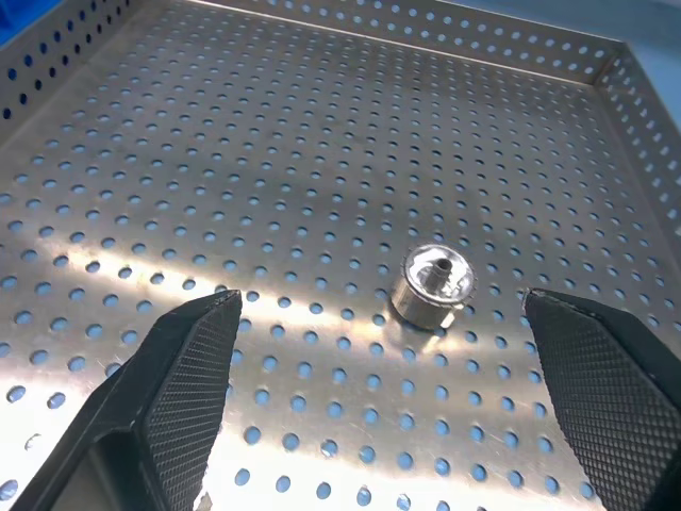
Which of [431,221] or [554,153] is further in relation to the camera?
[554,153]

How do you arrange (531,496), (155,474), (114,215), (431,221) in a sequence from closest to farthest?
(155,474)
(531,496)
(114,215)
(431,221)

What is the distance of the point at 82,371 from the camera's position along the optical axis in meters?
0.178

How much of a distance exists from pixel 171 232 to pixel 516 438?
0.203 meters

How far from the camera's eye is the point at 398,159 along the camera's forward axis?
0.307m

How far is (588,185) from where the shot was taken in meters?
0.322

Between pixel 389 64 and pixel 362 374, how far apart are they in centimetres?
29.2

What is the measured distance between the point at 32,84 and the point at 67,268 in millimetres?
136

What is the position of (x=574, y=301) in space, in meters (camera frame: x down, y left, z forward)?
(0.010, -0.050, 0.088)

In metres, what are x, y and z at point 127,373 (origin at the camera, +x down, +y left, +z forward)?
(0.018, 0.032, 0.065)

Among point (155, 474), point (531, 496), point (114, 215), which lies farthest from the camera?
point (114, 215)

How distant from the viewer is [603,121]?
0.379m

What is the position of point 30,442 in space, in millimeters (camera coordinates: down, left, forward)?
(72, 117, 159)

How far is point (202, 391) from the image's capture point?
0.252ft

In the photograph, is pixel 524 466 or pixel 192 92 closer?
pixel 524 466

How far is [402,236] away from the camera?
0.853ft

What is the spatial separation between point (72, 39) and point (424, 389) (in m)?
0.321

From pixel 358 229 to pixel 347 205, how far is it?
0.066 ft

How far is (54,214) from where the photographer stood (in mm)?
225

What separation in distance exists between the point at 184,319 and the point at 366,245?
180 millimetres

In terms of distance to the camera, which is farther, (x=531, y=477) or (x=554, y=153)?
(x=554, y=153)

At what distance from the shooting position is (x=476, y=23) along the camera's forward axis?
38.0 cm

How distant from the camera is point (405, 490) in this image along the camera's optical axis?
171 mm
